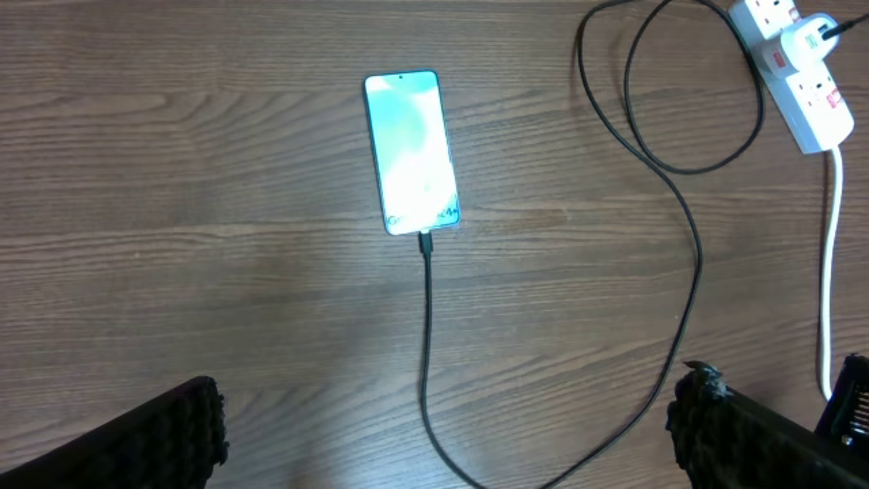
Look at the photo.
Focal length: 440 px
(1) To carry the socket over to the phone, should the arm head toward the left side of the frame?
a. no
b. yes
Solution: b.
(2) If objects are stored in an array ordered by image column, with index 0 at the left, which gets index 0: the socket or the phone?
a. the phone
b. the socket
Solution: a.
